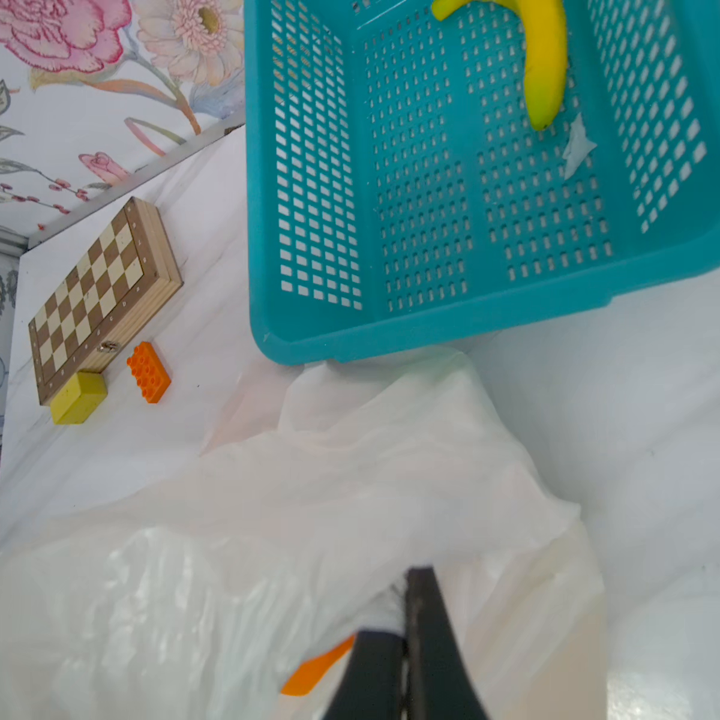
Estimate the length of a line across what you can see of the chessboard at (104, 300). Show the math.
Actual size ~ 24.8 cm
Edges: (36, 381), (164, 231)
Apparent size = sqrt((164 - 36)**2 + (381 - 231)**2) = 197 px
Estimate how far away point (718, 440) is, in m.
0.227
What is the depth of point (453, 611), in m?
0.179
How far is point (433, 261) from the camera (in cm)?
31.9
